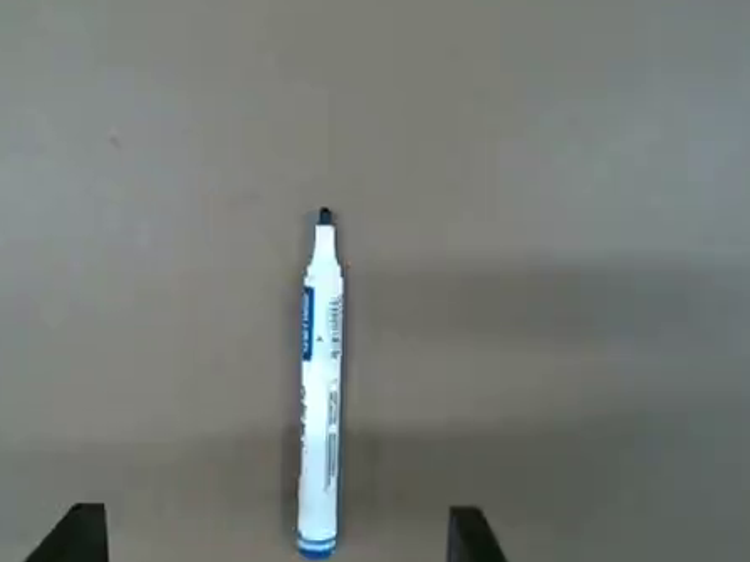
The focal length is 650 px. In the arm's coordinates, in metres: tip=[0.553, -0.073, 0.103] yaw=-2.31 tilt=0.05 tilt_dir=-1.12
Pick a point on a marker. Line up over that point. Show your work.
Marker: pixel (321, 311)
Where the gripper would land: (294, 415)
Gap right in the image ≈ 0.010 m
Gap up in the image ≈ 0.042 m
Image right, in the arm's axes = (cos(yaw), sin(yaw)) = (cos(-2.31), sin(-2.31)) = (-0.674, -0.739)
Image up, in the arm's axes = (-sin(yaw), cos(yaw)) = (0.739, -0.674)
Move = gap right × image right + gap up × image up = 0.010 × (-0.674, -0.739) + 0.042 × (0.739, -0.674) = (0.024, -0.036) m
New position = tip + move = (0.553, -0.073) + (0.024, -0.036) = (0.577, -0.109) m
Distance to move = √(0.024² + (-0.036)²) = 0.043 m
Lined up already (within 0.02 m)? 0.043 ≥ 0.02, so no
